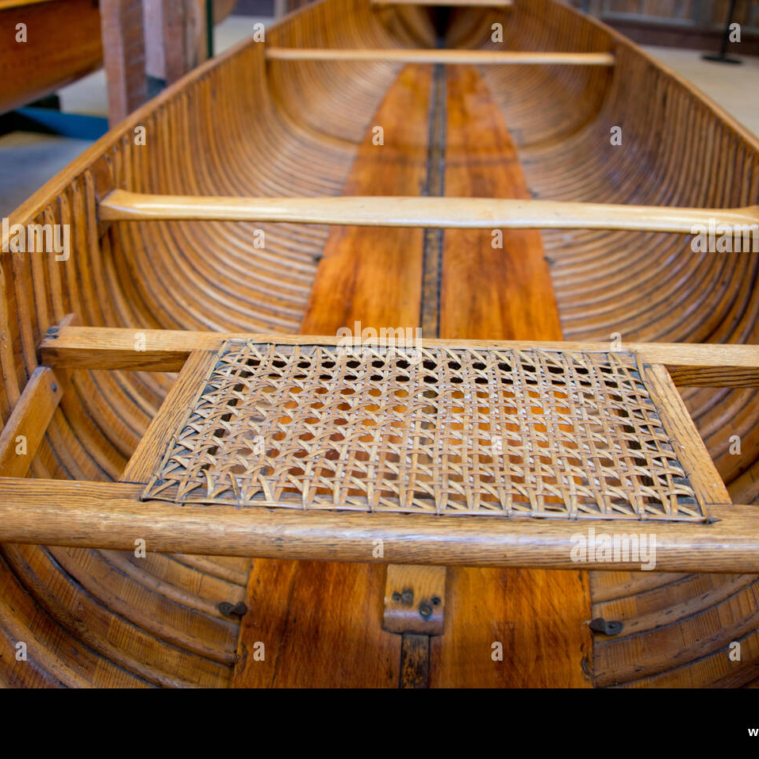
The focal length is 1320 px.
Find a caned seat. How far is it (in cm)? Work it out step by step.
Position in the image: (426, 435)
Endpoints: (166, 419), (702, 447)
Apparent size = sqrt((702 - 166)^2 + (447 - 419)^2) = 537 px
Actual size ≈ 41.0 cm
Depth = focal length * actual size / apparent size = 1320 * 41.0 / 537 = 100.8 cm
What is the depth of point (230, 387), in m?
1.052
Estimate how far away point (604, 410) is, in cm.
102.9
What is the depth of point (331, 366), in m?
1.090
